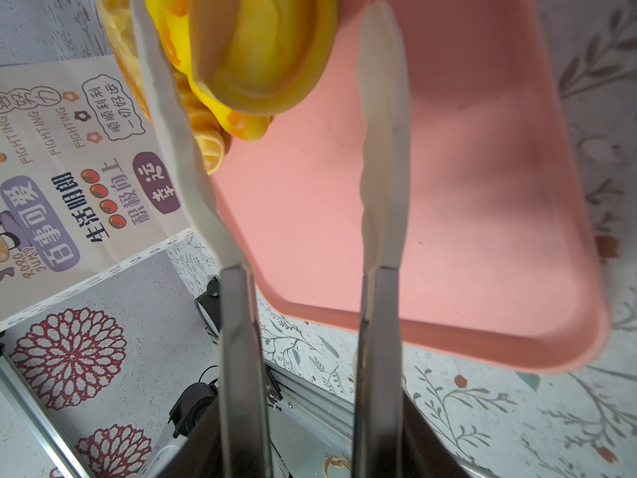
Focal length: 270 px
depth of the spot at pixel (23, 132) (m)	0.252
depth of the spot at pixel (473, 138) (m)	0.101
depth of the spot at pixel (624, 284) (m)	0.093
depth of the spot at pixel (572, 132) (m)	0.084
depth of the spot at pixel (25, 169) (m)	0.251
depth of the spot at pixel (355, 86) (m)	0.123
